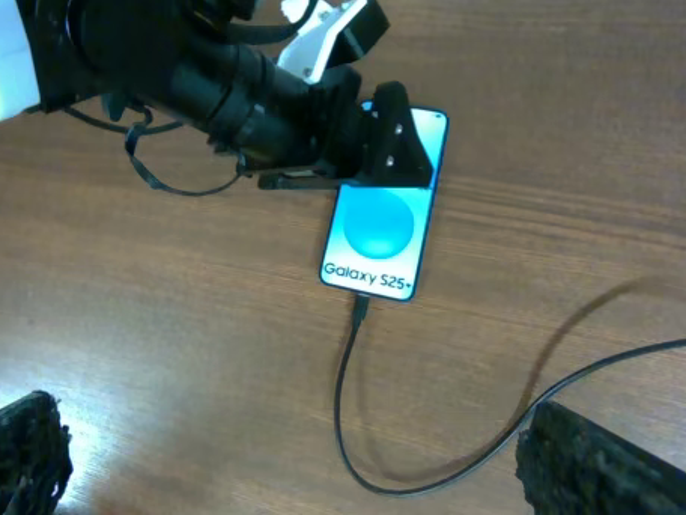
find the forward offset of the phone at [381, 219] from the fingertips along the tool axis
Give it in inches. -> Approximately 11.6 inches.
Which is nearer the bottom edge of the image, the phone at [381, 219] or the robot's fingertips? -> The robot's fingertips are closer to the bottom edge than the phone at [381, 219].
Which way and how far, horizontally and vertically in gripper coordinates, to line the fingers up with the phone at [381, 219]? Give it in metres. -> Move the gripper 0.065 metres right and 0.075 metres down.
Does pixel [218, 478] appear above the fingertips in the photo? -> No.
